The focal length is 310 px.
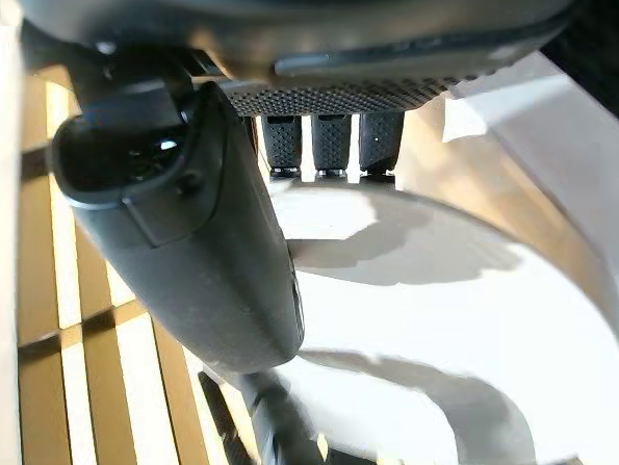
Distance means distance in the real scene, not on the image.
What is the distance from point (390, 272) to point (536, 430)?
107mm

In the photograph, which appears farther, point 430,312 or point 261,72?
point 430,312

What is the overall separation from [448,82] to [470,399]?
15.5cm

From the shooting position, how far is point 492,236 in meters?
0.106

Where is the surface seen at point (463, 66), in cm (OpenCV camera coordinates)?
(2.7, -2.9, 5.6)

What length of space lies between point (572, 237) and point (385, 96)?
114 mm

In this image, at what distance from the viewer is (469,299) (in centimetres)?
12.6

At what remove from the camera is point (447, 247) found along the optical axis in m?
0.112

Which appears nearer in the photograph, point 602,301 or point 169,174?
point 169,174

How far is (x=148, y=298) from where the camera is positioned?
6.3 cm

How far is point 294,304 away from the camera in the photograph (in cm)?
9.6

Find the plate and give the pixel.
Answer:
[457,320]

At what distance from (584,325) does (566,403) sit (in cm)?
4.6

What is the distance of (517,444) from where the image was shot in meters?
0.156

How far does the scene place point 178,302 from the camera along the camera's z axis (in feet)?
0.208

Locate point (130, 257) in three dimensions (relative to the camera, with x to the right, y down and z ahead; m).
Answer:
(-0.031, 0.004, 0.054)

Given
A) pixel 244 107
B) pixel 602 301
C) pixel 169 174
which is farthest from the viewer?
pixel 602 301

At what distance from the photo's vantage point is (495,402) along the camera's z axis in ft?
0.502
